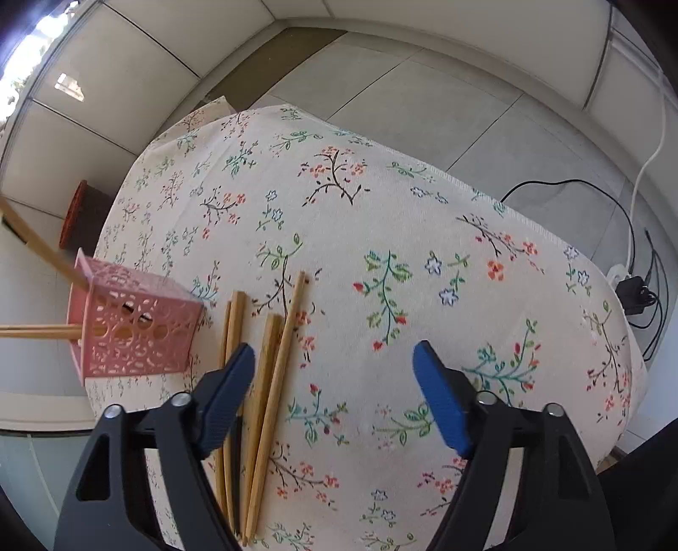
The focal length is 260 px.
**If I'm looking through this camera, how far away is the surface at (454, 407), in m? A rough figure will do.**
0.07 m.

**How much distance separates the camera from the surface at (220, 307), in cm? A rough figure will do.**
18 cm.

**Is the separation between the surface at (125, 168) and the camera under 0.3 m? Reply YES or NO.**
NO.

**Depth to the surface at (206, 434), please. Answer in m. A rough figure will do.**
0.06 m.

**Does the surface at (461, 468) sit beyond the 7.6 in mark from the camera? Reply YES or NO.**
NO.

